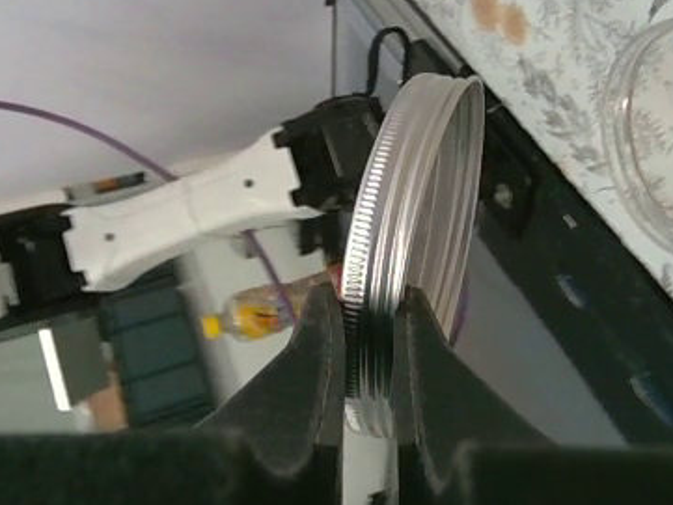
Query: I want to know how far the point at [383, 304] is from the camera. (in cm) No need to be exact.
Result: The camera is 13 cm from the point at [383, 304].
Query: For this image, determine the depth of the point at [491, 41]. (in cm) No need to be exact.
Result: 52 cm from the camera.
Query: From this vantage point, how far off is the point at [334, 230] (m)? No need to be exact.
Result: The point at [334, 230] sits about 1.12 m away.
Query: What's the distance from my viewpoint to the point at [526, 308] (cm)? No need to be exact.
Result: Approximately 58 cm.
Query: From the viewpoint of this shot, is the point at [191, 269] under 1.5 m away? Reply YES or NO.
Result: NO
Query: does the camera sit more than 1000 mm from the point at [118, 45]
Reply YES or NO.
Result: NO
